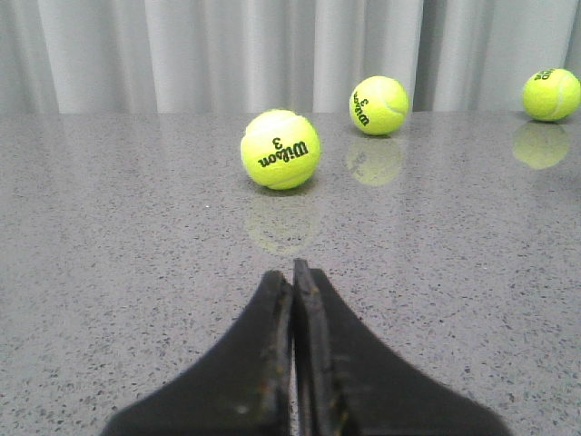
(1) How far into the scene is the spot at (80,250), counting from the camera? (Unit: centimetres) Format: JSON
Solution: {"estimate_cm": 30.3}
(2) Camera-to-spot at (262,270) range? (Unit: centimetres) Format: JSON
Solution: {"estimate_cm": 27.6}
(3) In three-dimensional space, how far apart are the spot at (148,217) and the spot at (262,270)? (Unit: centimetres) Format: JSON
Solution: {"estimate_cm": 12.0}
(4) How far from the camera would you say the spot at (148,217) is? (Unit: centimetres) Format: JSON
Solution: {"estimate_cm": 34.6}
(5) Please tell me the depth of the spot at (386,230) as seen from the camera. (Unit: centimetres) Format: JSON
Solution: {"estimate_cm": 32.1}
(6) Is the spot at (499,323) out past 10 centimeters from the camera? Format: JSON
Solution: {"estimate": true}
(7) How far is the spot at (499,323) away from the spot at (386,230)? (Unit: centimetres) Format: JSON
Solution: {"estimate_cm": 10.8}
